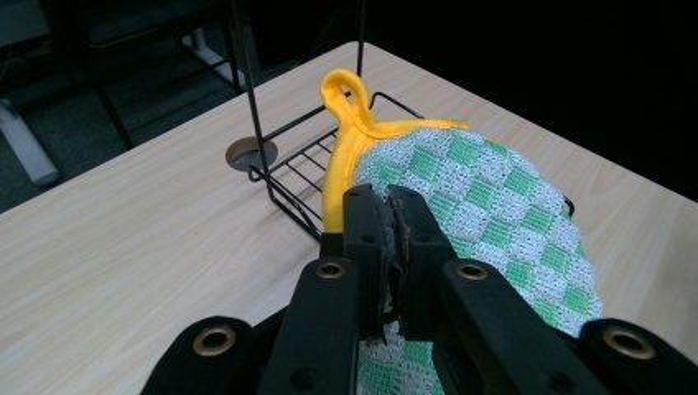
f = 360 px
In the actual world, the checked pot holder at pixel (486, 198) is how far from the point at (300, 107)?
29.4 centimetres

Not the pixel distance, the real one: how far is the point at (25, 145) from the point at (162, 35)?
66.6 centimetres

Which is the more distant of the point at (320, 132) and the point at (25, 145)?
the point at (25, 145)

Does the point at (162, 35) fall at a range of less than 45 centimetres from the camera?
no

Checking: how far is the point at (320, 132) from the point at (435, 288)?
30.5 centimetres

